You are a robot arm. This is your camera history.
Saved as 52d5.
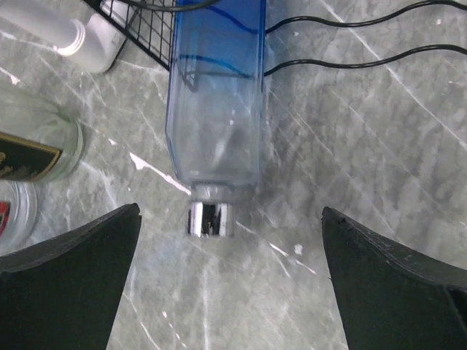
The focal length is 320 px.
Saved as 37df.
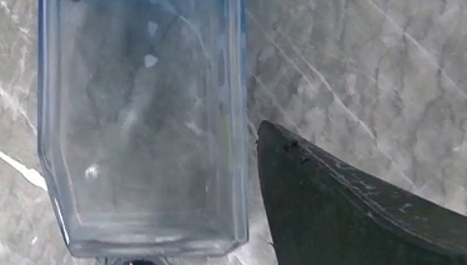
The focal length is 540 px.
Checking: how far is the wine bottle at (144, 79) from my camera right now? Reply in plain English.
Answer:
Close to 150 millimetres.
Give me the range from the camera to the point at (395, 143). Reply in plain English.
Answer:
The point at (395, 143) sits about 219 millimetres away.
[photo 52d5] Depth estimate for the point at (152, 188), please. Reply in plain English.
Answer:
Its depth is about 288 millimetres.
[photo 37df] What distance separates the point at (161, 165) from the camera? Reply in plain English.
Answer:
151 millimetres or so.
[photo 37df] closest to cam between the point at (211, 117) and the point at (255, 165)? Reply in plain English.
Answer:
the point at (211, 117)
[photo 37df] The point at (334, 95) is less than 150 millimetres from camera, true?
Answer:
No
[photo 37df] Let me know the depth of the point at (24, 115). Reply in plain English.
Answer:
Close to 232 millimetres.
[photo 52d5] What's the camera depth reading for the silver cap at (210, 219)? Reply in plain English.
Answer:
About 198 millimetres.
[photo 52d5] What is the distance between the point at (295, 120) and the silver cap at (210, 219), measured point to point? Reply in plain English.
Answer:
Roughly 113 millimetres in a straight line.
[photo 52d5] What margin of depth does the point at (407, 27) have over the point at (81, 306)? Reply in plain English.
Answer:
Close to 139 millimetres.
